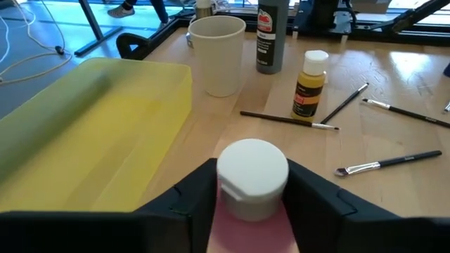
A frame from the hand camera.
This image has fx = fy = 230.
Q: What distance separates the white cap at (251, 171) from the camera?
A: 3.4 in
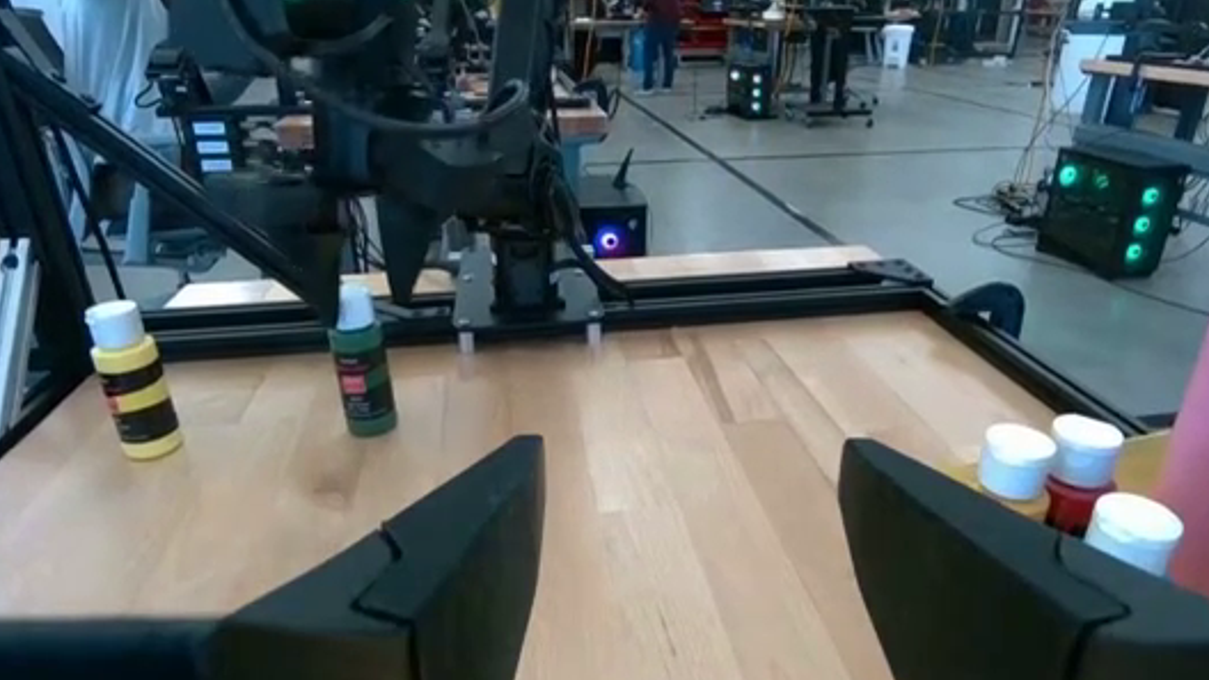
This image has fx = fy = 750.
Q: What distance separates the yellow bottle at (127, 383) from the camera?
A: 17.8 in
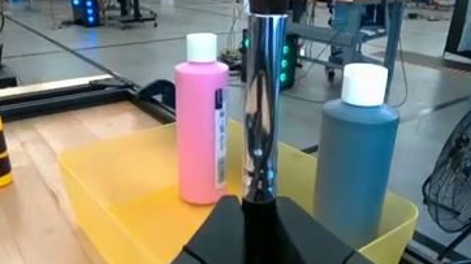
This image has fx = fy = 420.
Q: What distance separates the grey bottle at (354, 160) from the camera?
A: 9.0 in
